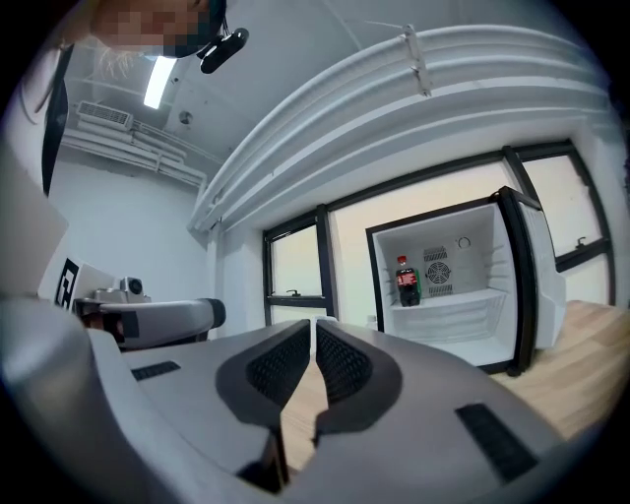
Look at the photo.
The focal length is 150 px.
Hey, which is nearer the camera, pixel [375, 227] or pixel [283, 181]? pixel [375, 227]
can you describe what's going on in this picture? it's a fisheye view from a gripper, with its two dark textured jaws pointing into a pale room. ahead there's a small open fridge with a bottle of dark soda on its shelf, in front of black-framed windows. thick white pipes run along the wall and ceiling, and part of a person shows at the top left with the face blurred out.
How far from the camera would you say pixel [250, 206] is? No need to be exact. about 1.7 meters
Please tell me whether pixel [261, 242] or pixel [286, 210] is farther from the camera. pixel [261, 242]
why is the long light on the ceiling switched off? it's actually switched on and glowing white.
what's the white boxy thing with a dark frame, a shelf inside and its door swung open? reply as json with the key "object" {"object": "mini fridge"}
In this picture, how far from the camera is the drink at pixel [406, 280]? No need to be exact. about 0.4 meters
